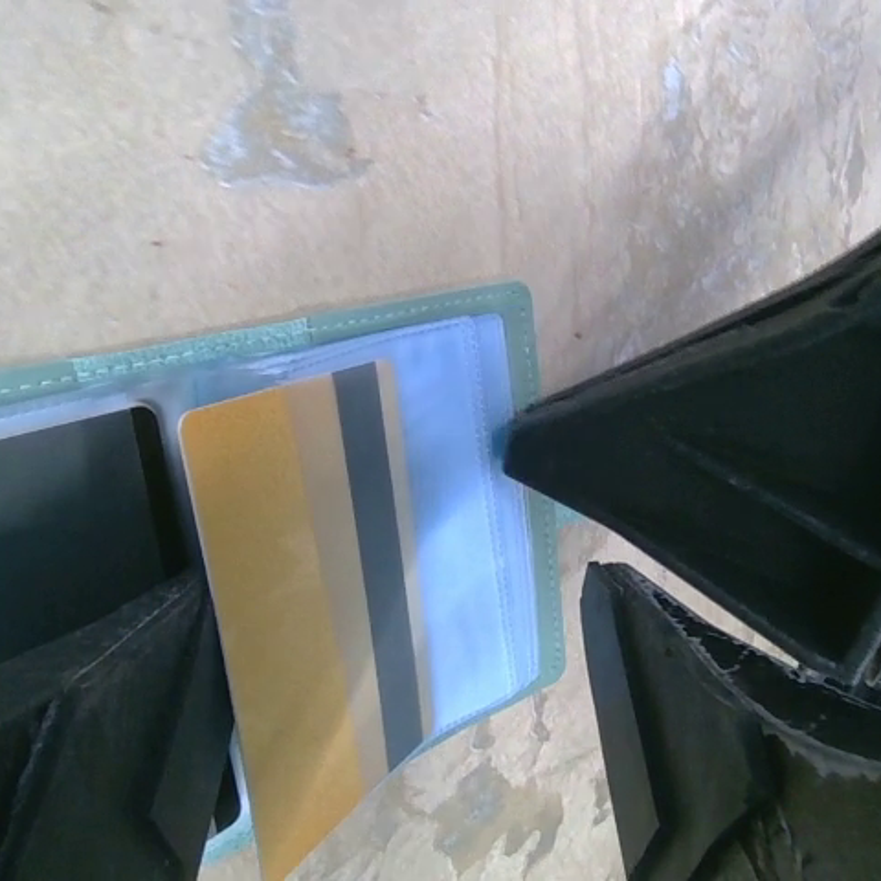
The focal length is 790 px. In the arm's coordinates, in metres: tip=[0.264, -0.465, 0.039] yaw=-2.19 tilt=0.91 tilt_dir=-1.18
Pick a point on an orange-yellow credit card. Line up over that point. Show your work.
Orange-yellow credit card: at (298, 468)
Spot straight below the gripper: (377, 558)
Gap right in the image ≈ -0.019 m
Gap up in the image ≈ 0.020 m
Image right, in the arm's axes = (cos(yaw), sin(yaw)) = (cos(-2.19), sin(-2.19)) = (-0.580, -0.814)
Image up, in the arm's axes = (-sin(yaw), cos(yaw)) = (0.814, -0.580)
Move = gap right · image right + gap up · image up = -0.019 · (-0.580, -0.814) + 0.020 · (0.814, -0.580) = (0.027, 0.004) m
New position = tip + move = (0.264, -0.465) + (0.027, 0.004) = (0.291, -0.461) m
Length of the move = √(0.027² + 0.004²) = 0.027 m
Lined up to begin with (within 0.02 m)? 0.027 ≥ 0.02, so no
